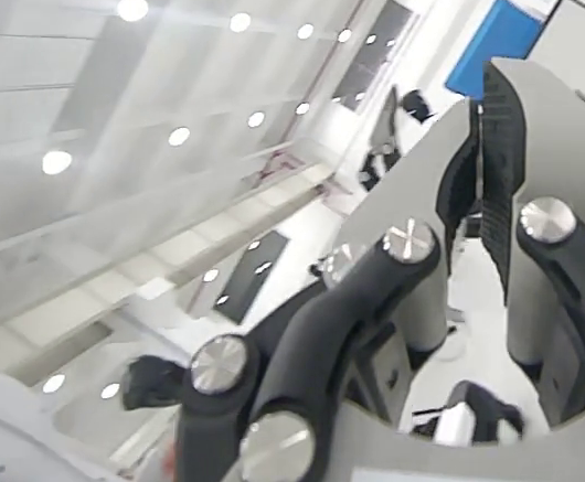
What's the z-distance of pixel (317, 344) from the camera? Reply in plain English.

It's 0.08 m away.

What's the z-distance of pixel (361, 241) from the camera? Reply in plain English.

It's 0.09 m away.

What's the z-distance of pixel (144, 42) from the camera? Reply in plain English.

It's 4.59 m away.

What's the z-distance of pixel (148, 267) from the camera? Reply in plain English.

It's 6.12 m away.

What's the z-distance of pixel (306, 218) from the camera? Reply in plain English.

It's 6.77 m away.

